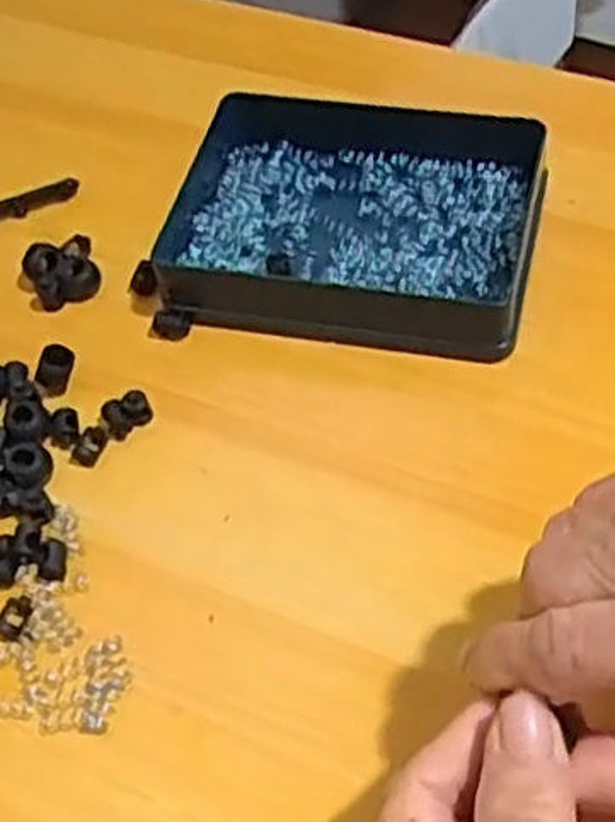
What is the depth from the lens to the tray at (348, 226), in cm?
43.2
